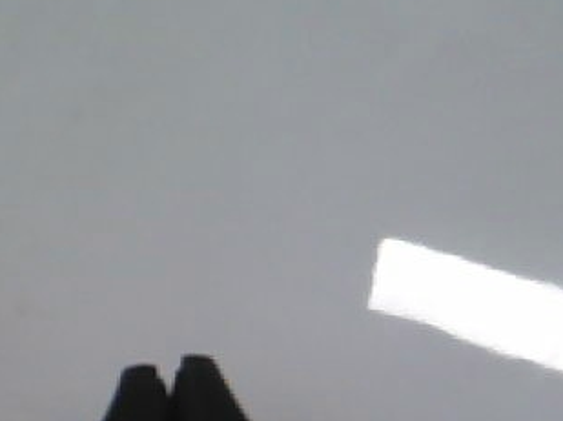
Out of the point at <330, 370> and the point at <110, 166>, which one is the farther away? Format: JSON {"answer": "point at <110, 166>"}
Quick one: depth of the point at <255, 350> (centimeters)? Format: JSON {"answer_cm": 28.7}
Tell me the distance from the viewpoint to the point at <263, 330>. Measure in centimeters. Format: JSON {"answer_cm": 29.0}
So how far is the point at <263, 330> from the point at <255, 350> (centimeters)? Format: JSON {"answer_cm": 0.7}
How far is the point at <8, 155> from where the picture was taken (centimeters)? Format: JSON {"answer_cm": 33.4}
What is the distance between the camera and the point at <66, 6> (centimeters)? Format: JSON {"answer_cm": 36.6}
